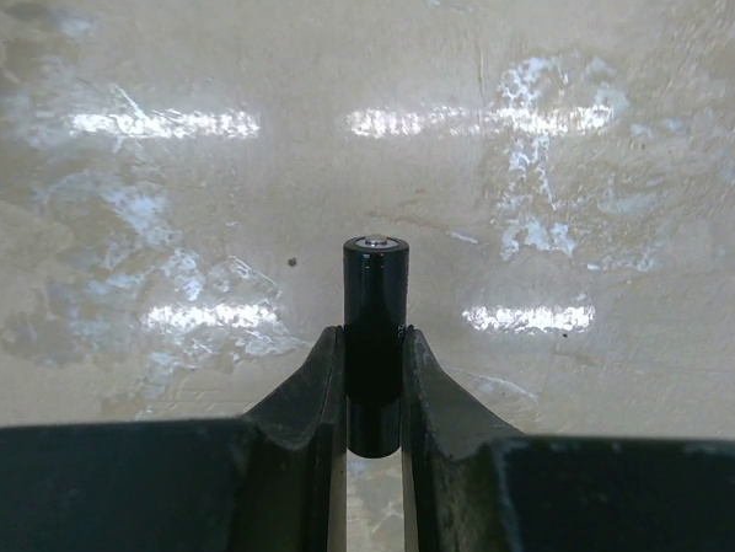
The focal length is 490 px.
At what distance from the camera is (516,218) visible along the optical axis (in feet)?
0.622

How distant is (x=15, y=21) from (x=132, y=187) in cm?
7.3

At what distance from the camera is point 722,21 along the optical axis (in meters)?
0.171

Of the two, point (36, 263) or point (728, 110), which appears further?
point (36, 263)

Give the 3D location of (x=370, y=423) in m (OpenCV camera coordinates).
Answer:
(0.001, 0.043, 0.139)

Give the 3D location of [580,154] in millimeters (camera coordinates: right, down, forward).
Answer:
(82, -47, 183)

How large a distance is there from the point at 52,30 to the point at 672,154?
241 mm

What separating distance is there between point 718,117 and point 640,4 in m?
0.051

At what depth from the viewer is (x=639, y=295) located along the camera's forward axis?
0.632 feet

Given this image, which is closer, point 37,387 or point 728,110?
point 728,110

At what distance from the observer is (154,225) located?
0.653ft

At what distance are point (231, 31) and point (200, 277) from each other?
96mm

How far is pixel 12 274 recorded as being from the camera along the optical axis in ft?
0.680

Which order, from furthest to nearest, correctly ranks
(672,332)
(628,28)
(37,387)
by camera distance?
(37,387) > (672,332) > (628,28)

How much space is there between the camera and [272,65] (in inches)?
7.23

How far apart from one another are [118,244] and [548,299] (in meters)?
0.178

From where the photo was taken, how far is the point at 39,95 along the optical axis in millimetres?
191

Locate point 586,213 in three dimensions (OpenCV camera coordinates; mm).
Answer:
(86, -25, 187)

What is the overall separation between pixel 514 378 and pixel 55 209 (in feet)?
0.666

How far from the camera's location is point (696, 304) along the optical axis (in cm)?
19.2

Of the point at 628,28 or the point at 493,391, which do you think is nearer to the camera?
the point at 628,28

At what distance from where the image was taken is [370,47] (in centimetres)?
18.0

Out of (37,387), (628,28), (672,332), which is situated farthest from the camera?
(37,387)
